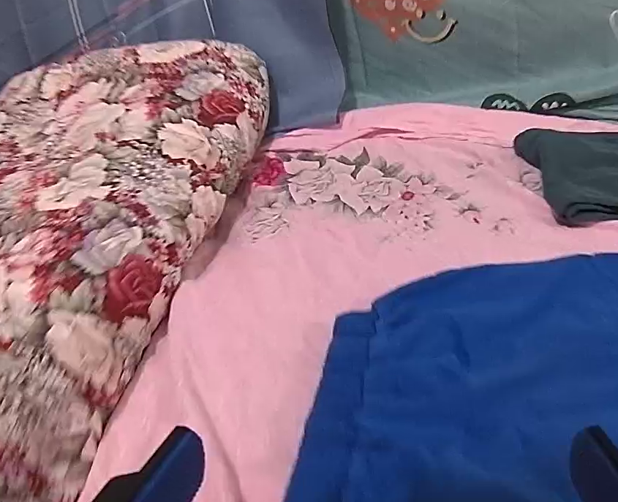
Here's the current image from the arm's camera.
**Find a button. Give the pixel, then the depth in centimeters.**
The camera can't see the button from here.

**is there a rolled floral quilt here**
Yes

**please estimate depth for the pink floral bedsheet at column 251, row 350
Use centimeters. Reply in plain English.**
It's about 36.0 cm away.

